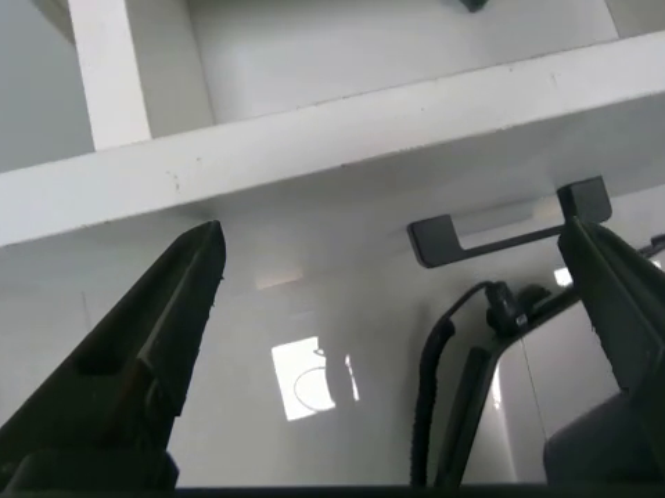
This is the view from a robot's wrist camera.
Q: Distance between the surface at (164, 215) and the surface at (225, 163) please
Tell me briefly.
A: Straight line: 21 millimeters.
Q: Please give distance of the surface at (333, 145) from the surface at (441, 289). Tell me briefly.
A: It's about 204 millimeters.
Q: Find the distance between the surface at (298, 151) and the camera. Tell me briefly.
A: 114 millimeters, roughly.
